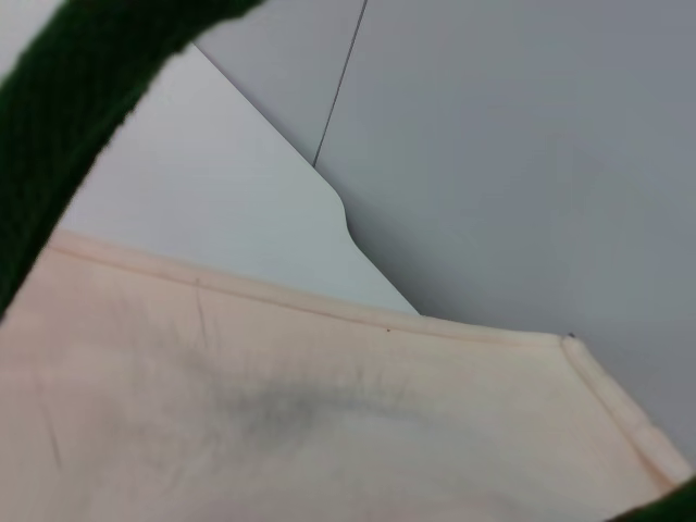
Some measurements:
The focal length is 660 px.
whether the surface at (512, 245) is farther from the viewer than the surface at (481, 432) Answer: yes
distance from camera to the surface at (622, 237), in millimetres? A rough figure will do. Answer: 360mm
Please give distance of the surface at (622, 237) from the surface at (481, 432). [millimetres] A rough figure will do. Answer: 131mm
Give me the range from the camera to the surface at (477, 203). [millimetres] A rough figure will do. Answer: 433mm
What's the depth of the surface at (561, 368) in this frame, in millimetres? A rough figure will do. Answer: 416mm
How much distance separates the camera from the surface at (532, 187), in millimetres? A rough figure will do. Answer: 398mm
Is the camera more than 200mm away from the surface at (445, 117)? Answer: yes
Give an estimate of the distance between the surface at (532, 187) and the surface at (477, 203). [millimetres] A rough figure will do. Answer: 44mm
